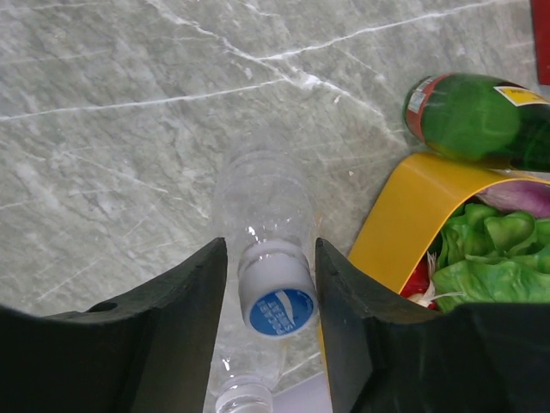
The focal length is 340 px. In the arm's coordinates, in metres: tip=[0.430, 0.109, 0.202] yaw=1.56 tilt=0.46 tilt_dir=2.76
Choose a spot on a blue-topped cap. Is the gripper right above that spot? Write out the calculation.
Blue-topped cap: at (278, 299)
Going straight down, the gripper lands at: (269, 246)
Offset right in the picture ≈ -0.002 m
Offset up in the picture ≈ 0.002 m
Picture right, in the arm's axes = (cos(yaw), sin(yaw)) = (cos(1.56), sin(1.56)) = (0.011, 1.000)
Picture up, in the arm's axes = (-sin(yaw), cos(yaw)) = (-1.000, 0.011)
Move = offset right × picture right + offset up × picture up = -0.002 × (0.011, 1.000) + 0.002 × (-1.000, 0.011) = (-0.002, -0.002) m
Goal = tip + move = (0.430, 0.109) + (-0.002, -0.002) = (0.428, 0.107) m
Length of the move = √((-0.002)² + (-0.002)²) = 0.003 m
Lined up (within 0.02 m)? 0.003 < 0.02, so yes
